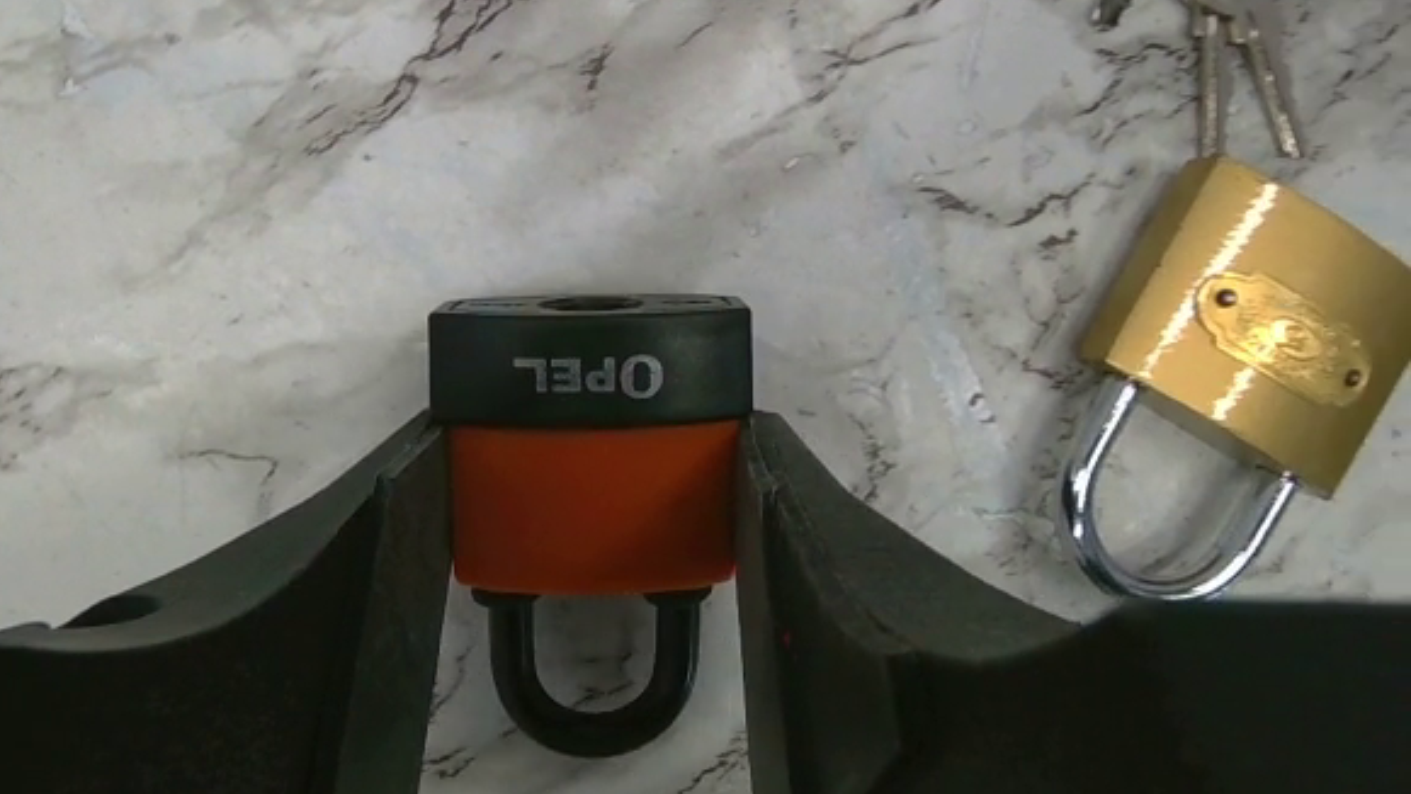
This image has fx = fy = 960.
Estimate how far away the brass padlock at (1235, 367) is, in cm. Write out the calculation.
Physical size: about 7.0 cm
Edges: (1110, 591), (1324, 210)
Size in pixels = sqrt((1324 - 1110)^2 + (591 - 210)^2) = 437 px
Depth = focal length * physical size / size in pixels = 960 * 7.0 / 437 = 15.4 cm
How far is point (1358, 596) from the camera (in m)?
0.173
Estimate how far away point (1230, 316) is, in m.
0.150
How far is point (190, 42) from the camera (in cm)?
15.1
